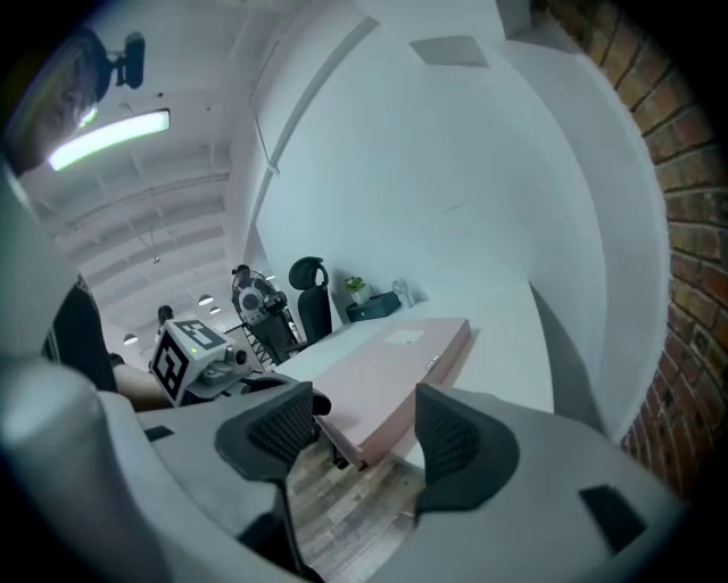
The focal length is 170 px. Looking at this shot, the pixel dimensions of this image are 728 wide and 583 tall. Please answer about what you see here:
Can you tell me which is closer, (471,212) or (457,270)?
(471,212)

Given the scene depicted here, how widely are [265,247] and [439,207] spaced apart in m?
1.957

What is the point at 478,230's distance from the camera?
48.3 cm

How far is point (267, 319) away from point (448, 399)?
5.126 feet

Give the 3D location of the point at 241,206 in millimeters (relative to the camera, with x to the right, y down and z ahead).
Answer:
(-1655, -1192, 1880)

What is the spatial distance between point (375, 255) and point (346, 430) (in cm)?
73.1

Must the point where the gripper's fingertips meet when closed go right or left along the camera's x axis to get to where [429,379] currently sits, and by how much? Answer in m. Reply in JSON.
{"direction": "right", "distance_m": 0.106}

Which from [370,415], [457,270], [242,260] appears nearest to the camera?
[370,415]

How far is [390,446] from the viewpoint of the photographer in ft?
0.581

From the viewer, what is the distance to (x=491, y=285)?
0.511m

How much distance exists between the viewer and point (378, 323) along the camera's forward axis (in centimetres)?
67.6

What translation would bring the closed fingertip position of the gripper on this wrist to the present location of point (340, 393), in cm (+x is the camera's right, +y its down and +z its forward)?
(-3.3, 11.4, 16.0)

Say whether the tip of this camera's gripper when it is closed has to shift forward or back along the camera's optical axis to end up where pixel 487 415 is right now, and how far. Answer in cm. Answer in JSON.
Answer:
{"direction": "back", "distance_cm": 5.8}

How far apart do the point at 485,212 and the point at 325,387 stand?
64.7 centimetres

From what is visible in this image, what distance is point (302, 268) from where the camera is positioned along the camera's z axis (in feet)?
2.675

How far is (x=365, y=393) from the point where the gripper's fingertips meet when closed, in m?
0.173

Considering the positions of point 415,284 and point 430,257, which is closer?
point 430,257

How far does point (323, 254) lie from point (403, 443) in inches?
42.46

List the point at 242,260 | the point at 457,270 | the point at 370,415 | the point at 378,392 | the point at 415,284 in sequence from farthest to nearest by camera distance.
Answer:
the point at 242,260 > the point at 415,284 > the point at 457,270 > the point at 378,392 > the point at 370,415

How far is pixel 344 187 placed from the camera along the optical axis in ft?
2.572

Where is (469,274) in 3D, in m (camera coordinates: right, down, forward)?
(0.375, -0.071, 0.556)

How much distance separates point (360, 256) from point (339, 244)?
166 millimetres

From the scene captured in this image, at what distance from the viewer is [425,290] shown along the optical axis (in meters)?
0.701

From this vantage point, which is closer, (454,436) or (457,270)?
(454,436)

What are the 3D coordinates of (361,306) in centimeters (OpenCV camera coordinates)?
(-1.5, 5.6, 79.2)

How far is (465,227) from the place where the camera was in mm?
507

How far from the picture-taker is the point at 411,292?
0.754 meters
